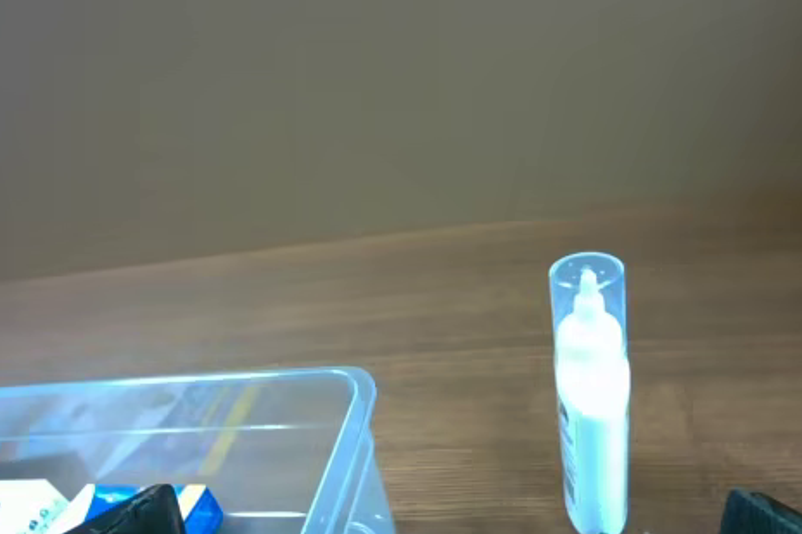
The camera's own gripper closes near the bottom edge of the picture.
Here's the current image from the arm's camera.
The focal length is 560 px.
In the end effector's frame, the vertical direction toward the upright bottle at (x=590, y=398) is down.
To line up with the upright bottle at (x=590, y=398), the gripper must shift right.
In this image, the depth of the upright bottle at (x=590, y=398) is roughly 21.7 centimetres.
